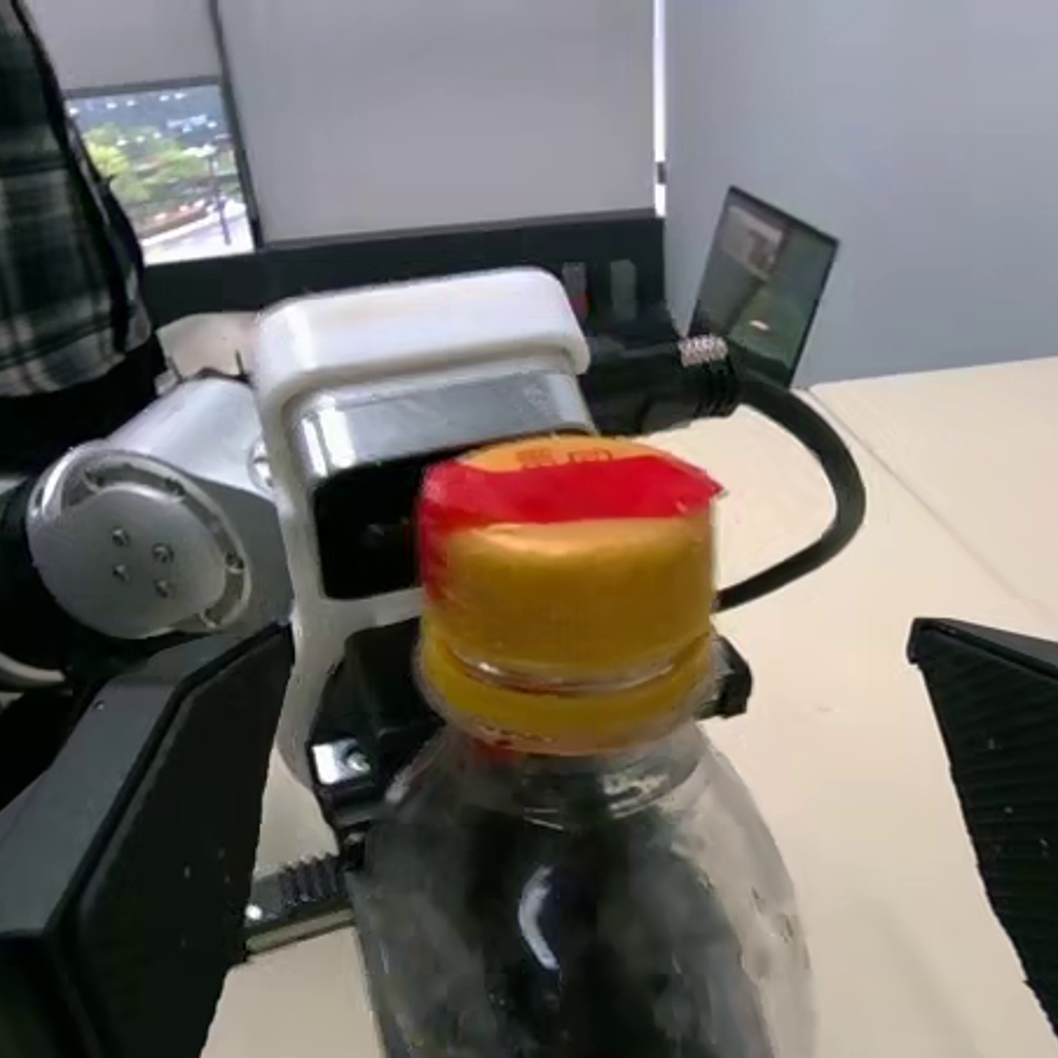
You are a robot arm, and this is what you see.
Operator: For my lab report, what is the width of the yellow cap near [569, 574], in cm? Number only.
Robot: 2.5
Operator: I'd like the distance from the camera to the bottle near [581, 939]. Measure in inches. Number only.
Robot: 3.6
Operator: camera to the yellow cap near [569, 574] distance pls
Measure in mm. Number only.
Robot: 71
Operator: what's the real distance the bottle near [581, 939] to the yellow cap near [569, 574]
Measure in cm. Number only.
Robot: 4.2
